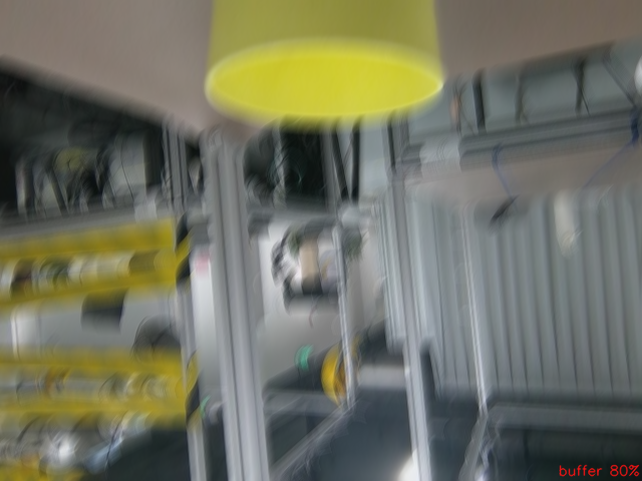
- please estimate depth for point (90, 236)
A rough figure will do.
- 1.50 m.
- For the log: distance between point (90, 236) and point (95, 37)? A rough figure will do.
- 1.36 m.
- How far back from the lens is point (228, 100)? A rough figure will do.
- 0.20 m.
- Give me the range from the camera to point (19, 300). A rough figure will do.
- 1.67 m.
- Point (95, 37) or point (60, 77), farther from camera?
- Point (60, 77).
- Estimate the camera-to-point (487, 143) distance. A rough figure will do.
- 0.96 m.
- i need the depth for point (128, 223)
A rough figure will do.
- 1.52 m.
